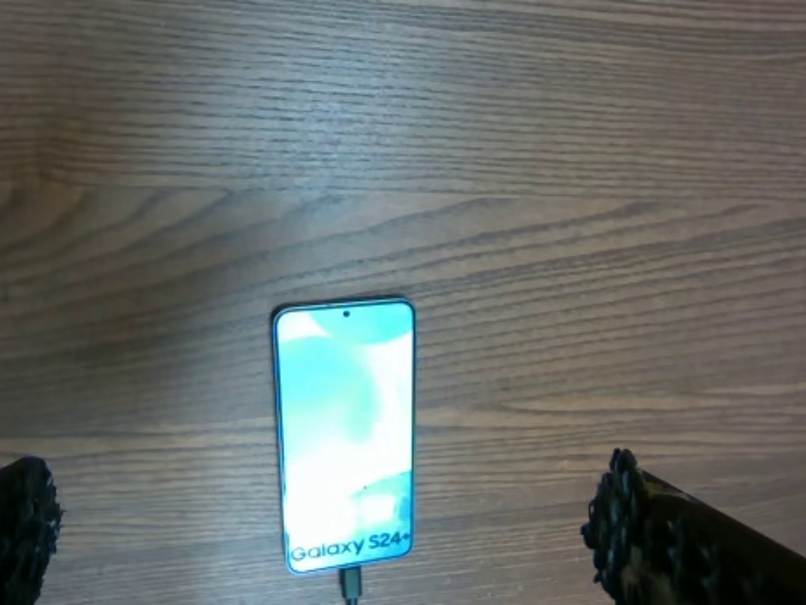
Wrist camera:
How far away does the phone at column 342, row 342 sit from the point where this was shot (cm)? 29.4 cm.
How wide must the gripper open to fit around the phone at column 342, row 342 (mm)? Close to 74 mm.
